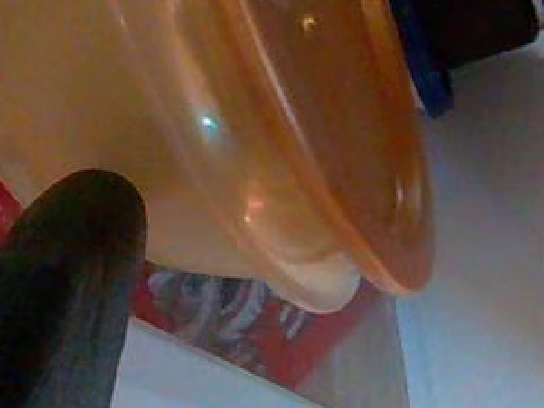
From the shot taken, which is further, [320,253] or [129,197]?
[320,253]

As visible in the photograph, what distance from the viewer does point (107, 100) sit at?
11.2 centimetres

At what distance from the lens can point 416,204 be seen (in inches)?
7.45

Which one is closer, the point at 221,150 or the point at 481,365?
the point at 221,150

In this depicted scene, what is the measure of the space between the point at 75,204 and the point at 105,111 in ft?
0.084

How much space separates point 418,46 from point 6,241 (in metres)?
0.355

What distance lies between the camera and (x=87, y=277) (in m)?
0.081

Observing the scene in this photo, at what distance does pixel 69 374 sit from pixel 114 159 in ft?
0.167

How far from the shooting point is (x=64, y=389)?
72 mm

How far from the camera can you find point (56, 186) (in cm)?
9.7

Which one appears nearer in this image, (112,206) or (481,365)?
(112,206)

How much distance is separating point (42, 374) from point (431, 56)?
0.381 metres

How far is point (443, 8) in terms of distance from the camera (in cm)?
42.0

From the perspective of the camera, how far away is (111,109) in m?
0.112

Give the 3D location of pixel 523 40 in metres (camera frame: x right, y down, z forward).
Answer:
(0.147, -0.096, 0.425)

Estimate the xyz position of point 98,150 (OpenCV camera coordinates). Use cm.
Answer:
(-2.8, -0.9, 12.0)

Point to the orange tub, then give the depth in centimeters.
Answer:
(206,26), 9.8 centimeters

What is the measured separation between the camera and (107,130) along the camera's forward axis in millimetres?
115
